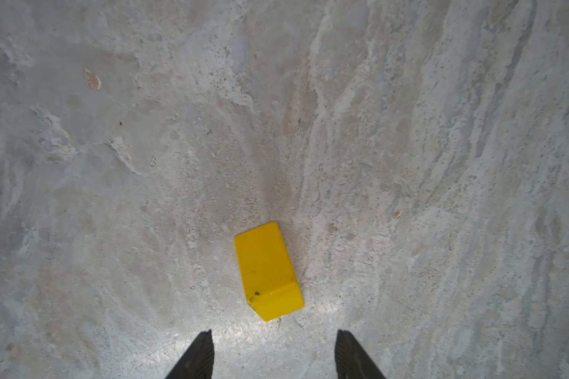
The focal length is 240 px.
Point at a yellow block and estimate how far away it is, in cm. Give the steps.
Location: (267, 271)
Endpoints: (242, 280), (291, 264)
Apparent span = √((291 − 242)² + (280 − 264)²) = 52 px
Real span ≈ 2.9 cm
Distance = focal length × real span / apparent span = 240 × 2.9 / 52 = 13.4 cm
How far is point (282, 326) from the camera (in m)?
0.163
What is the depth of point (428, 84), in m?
0.149
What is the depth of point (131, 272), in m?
0.154
